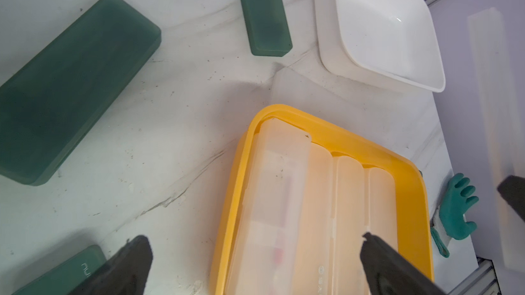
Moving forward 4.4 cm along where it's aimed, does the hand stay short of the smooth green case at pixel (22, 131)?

yes

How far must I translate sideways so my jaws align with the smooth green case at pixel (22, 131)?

0.21 m left

